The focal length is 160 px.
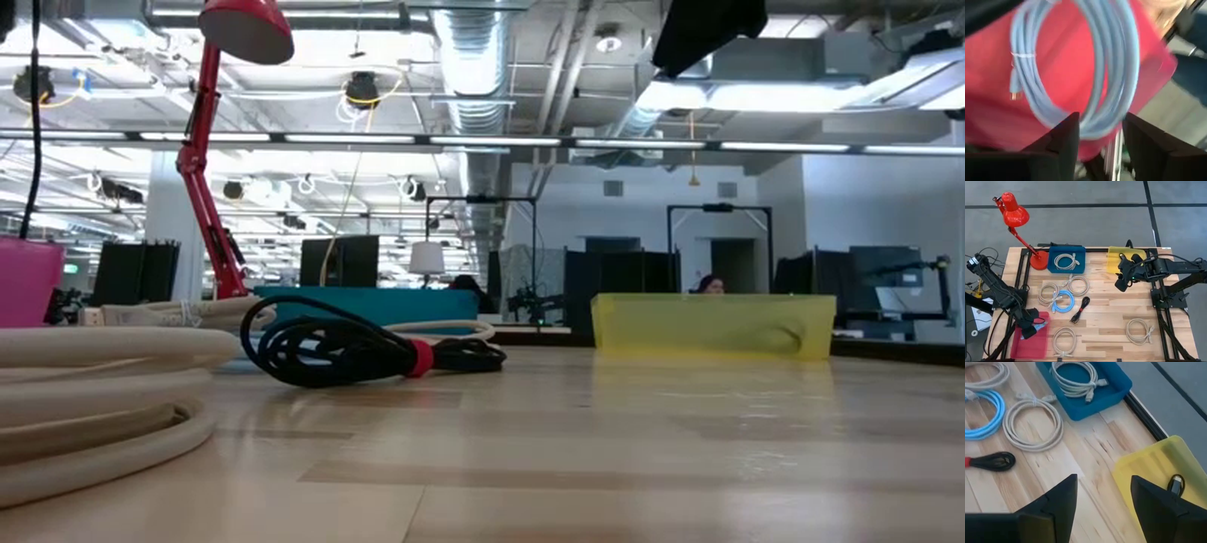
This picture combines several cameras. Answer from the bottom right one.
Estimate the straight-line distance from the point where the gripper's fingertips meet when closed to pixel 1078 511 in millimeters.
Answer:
271

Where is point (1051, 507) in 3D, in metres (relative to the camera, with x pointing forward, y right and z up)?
(0.062, -0.013, -0.021)

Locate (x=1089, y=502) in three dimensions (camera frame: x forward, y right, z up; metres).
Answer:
(0.365, 0.008, -0.114)

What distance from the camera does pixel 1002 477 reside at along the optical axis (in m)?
0.359

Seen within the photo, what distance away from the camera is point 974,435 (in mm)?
370

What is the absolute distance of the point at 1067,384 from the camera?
0.452 meters

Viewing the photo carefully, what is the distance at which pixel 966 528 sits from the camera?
0.113ft

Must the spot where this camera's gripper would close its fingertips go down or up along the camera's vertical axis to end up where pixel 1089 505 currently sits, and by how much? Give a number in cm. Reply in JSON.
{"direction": "down", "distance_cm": 9.9}

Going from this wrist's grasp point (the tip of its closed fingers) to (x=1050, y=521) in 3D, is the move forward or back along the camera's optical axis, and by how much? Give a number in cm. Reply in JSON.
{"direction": "back", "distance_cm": 5.4}

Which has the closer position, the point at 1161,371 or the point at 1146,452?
the point at 1146,452

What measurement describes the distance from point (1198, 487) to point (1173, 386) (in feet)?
6.017

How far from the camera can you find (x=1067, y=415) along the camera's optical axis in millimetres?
443

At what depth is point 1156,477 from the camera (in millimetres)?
412

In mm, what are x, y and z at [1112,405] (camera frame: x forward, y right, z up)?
(478, 79, 137)

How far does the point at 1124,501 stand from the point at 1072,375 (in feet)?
1.286

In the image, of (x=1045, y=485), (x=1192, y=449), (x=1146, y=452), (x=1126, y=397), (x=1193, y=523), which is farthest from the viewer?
(x=1192, y=449)

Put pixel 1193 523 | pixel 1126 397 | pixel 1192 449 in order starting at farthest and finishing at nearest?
pixel 1192 449 → pixel 1126 397 → pixel 1193 523

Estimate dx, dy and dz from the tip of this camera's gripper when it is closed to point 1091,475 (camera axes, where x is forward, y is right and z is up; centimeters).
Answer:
(28.1, 0.1, -3.6)

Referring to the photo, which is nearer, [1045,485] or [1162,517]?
[1162,517]

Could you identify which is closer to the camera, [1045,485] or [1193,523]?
[1193,523]

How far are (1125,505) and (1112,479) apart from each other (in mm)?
67

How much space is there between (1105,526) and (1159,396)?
177.2 cm

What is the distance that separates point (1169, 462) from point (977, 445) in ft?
1.571

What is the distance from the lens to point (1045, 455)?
39.3cm

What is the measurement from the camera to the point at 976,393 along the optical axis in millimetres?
407

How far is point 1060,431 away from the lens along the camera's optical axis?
16.57 inches

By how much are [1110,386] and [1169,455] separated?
0.878 ft
